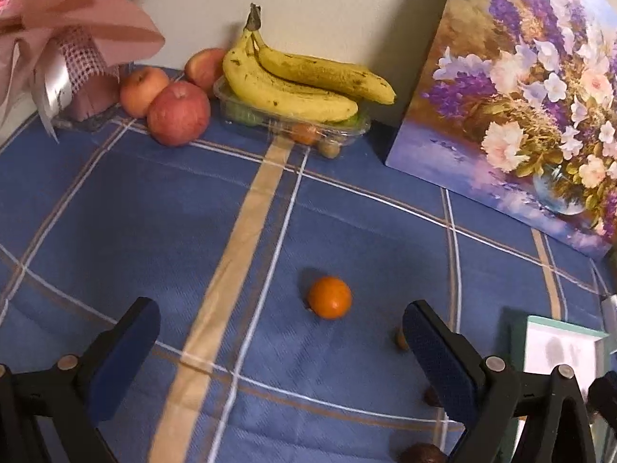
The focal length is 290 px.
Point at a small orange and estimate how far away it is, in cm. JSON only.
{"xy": [328, 299], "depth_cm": 22.3}
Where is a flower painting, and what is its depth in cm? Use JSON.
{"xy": [523, 154], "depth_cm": 29.1}
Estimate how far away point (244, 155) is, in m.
0.33
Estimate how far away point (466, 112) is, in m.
0.29
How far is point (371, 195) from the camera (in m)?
0.33
